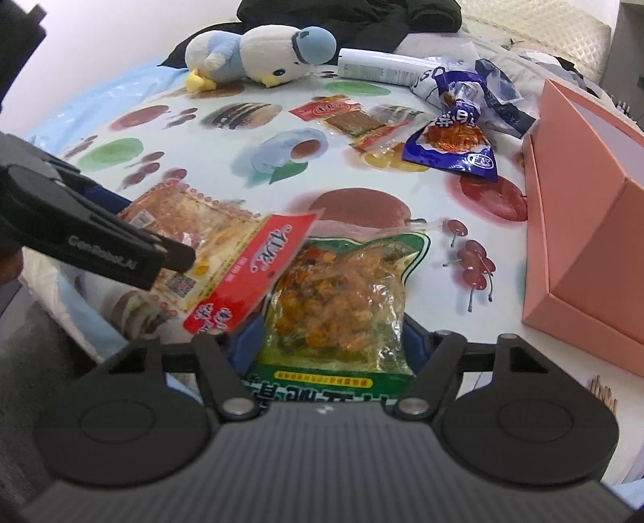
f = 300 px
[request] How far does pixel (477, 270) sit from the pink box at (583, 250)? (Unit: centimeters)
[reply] 8.6 centimeters.
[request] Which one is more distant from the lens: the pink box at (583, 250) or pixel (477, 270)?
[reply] Pixel (477, 270).
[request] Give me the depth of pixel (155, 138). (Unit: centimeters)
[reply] 31.4 centimeters.
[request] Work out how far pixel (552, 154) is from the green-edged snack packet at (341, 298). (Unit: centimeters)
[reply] 24.3 centimeters.
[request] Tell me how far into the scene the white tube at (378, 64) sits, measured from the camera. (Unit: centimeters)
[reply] 44.3 centimeters.
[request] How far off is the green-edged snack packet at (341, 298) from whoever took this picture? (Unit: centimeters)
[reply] 13.4 centimeters.
